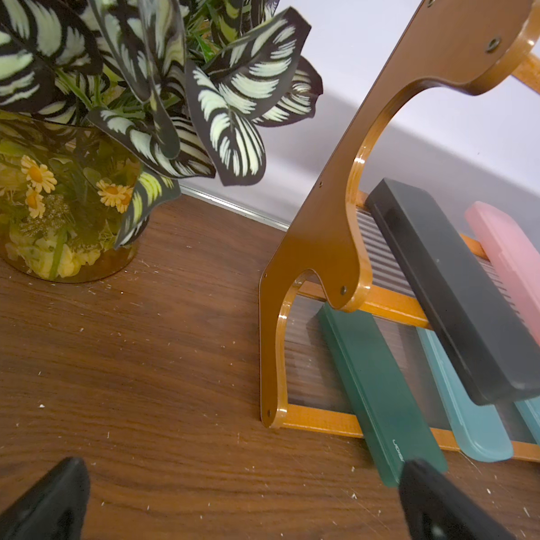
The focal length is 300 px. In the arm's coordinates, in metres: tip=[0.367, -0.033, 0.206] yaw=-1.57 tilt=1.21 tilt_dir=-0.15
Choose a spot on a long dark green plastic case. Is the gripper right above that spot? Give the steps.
Long dark green plastic case: pixel (378, 393)
Where the gripper would land: (156, 528)
Offset right in the picture ≈ 0.200 m
Offset up in the picture ≈ 0.111 m
Picture right, in the arm's axes = (cos(yaw), sin(yaw)) = (cos(-1.57), sin(-1.57)) = (0.001, -1.000)
Picture up, in the arm's axes = (-sin(yaw), cos(yaw)) = (1.000, 0.001)
Move = offset right × picture right + offset up × picture up = 0.200 × (0.001, -1.000) + 0.111 × (1.000, 0.001) = (0.111, -0.200) m
Target = tip + move = (0.367, -0.033) + (0.111, -0.200) = (0.478, -0.233) m
Distance to move = √(0.111² + (-0.200)²) = 0.229 m
Lined up (within 0.02 m)? 0.229 ≥ 0.02, so no
